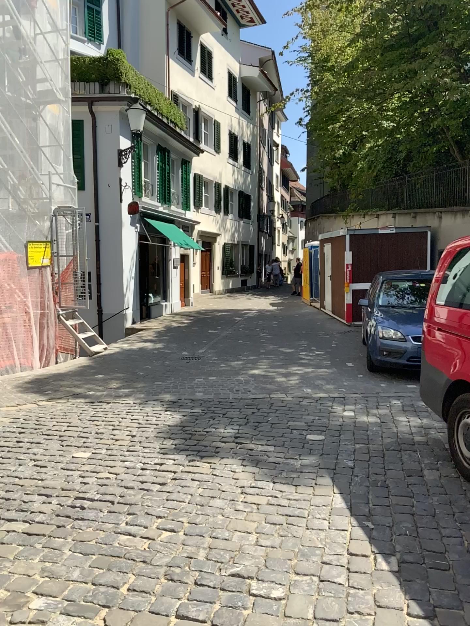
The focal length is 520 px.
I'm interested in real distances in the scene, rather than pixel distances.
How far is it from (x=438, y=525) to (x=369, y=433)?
5.60 ft

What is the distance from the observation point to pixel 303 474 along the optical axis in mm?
3986

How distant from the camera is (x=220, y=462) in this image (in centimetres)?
420

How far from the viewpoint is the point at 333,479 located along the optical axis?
3883mm

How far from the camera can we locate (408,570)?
2680 millimetres

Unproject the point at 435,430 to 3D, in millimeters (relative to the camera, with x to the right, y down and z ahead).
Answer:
(1871, 1118, 4902)

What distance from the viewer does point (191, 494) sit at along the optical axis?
360 cm

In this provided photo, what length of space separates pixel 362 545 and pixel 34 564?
175cm

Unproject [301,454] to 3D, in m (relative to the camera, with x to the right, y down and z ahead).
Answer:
(0.54, 1.20, 4.38)

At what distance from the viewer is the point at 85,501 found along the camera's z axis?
344cm

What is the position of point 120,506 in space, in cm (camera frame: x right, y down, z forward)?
(-75, 126, 338)

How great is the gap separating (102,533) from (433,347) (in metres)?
2.99

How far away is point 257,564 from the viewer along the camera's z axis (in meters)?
2.74

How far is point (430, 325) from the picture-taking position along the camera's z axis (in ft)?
14.9

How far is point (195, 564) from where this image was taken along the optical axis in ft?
8.92
